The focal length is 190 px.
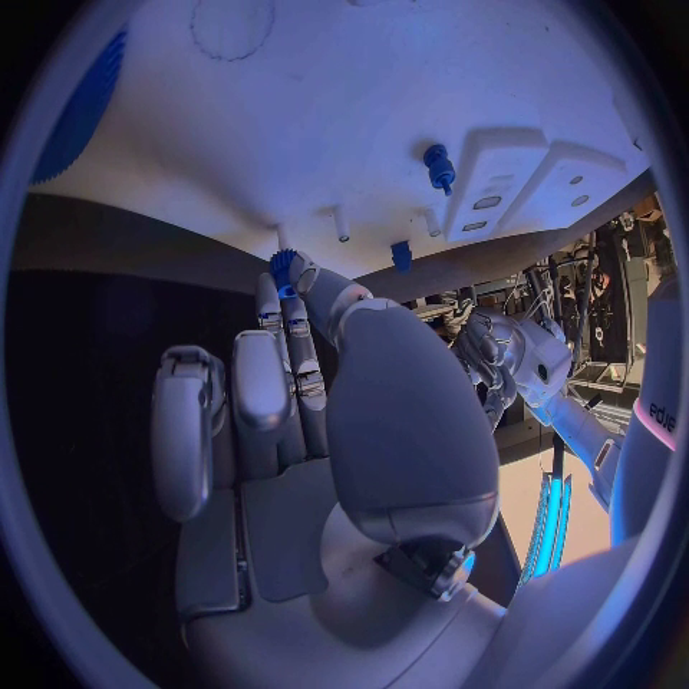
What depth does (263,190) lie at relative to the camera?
0.279 feet

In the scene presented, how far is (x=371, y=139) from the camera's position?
7.0cm

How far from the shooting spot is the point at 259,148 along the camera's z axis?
0.202 ft

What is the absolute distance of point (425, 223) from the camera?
0.151m

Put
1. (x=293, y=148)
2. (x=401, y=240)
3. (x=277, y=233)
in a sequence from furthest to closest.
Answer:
(x=401, y=240), (x=277, y=233), (x=293, y=148)

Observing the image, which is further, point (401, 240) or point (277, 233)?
point (401, 240)

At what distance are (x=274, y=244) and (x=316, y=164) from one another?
7.3 cm

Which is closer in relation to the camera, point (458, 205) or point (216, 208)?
point (216, 208)

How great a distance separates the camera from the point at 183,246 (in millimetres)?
103

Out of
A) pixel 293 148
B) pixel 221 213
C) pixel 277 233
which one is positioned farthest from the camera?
pixel 277 233

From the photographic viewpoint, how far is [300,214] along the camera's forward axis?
0.374 ft

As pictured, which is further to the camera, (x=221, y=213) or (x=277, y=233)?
(x=277, y=233)

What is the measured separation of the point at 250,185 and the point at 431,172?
0.305 feet

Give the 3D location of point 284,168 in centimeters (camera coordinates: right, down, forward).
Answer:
(-2.6, -6.7, 7.6)

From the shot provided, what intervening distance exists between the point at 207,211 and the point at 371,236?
0.129 metres

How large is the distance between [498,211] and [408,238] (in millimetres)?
90

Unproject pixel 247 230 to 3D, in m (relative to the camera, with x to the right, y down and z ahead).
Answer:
(-0.061, -0.061, 0.113)

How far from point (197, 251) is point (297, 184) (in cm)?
9.1

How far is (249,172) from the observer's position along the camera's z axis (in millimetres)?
72

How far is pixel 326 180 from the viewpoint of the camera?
9.0cm

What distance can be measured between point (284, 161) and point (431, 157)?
74mm

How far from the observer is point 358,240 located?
165 millimetres

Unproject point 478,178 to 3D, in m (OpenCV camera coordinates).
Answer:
(0.086, -0.081, 0.084)
